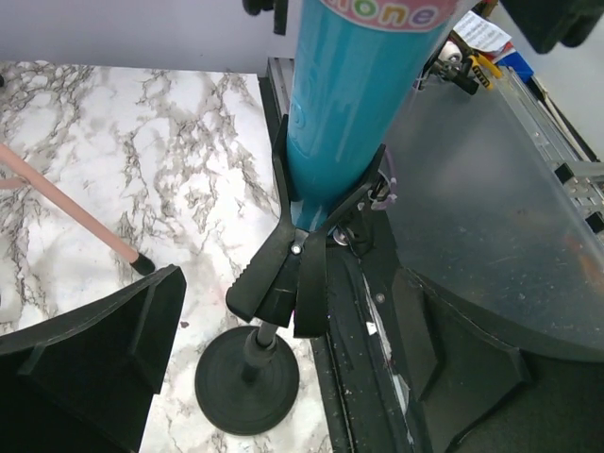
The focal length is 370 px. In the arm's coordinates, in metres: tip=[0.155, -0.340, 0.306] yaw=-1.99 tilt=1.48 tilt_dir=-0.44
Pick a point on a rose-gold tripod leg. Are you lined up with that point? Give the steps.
Rose-gold tripod leg: at (139, 261)
Going straight down, the gripper lands at: (288, 277)
Offset right in the image ≈ -0.139 m
Offset up in the image ≈ 0.140 m
Image right, in the arm's axes = (cos(yaw), sin(yaw)) = (cos(-1.99), sin(-1.99)) = (-0.407, -0.913)
Image up, in the arm's axes = (-sin(yaw), cos(yaw)) = (0.913, -0.407)
Move = offset right × image right + offset up × image up = -0.139 × (-0.407, -0.913) + 0.140 × (0.913, -0.407) = (0.184, 0.070) m
Target = tip + move = (0.155, -0.340) + (0.184, 0.070) = (0.339, -0.270) m
Distance to move = √(0.184² + 0.070²) = 0.197 m
Lined up (within 0.02 m)? 0.197 ≥ 0.02, so no
